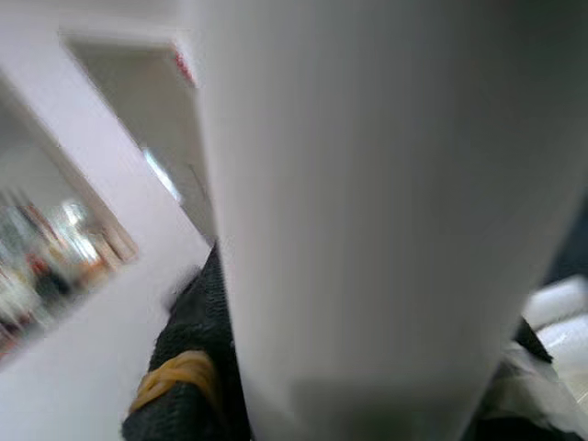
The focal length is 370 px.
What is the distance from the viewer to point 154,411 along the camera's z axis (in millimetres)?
64

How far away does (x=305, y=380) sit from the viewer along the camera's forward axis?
0.075 meters

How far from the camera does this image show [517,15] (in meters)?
0.063

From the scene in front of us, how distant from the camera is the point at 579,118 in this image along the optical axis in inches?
2.71

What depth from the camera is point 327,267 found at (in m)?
0.076

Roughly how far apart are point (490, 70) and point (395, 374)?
0.202 feet

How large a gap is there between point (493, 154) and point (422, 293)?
29 millimetres

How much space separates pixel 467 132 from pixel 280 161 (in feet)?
0.112

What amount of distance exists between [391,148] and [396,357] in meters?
0.043

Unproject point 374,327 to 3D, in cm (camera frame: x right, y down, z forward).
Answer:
(1.6, 2.2, 7.4)

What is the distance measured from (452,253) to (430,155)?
20mm

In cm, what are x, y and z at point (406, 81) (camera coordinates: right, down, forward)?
(1.9, -2.4, 6.4)

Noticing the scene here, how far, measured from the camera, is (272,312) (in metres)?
0.074

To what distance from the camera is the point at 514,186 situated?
0.071 metres

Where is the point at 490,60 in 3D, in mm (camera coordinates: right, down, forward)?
(33, -27, 63)

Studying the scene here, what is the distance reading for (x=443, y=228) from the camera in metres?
0.072

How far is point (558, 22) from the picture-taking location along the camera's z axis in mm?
63

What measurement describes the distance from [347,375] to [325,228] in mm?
31
